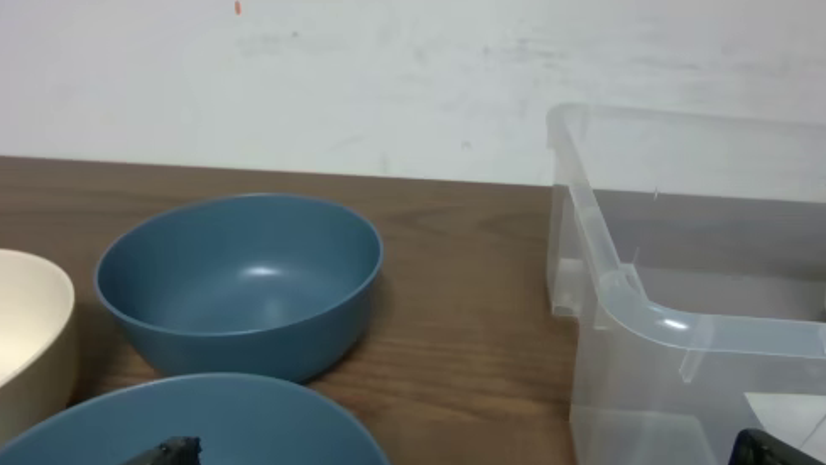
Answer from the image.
1. If this photo were rotated 180 degrees, would the blue bowl at (235, 281) end up left of centre? Return JSON.
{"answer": "no"}
2. Suppose a toy car drives from the blue bowl at (235, 281) straight to the photo's left side. Does it have to cross the middle of the photo? Return JSON.
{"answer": "no"}
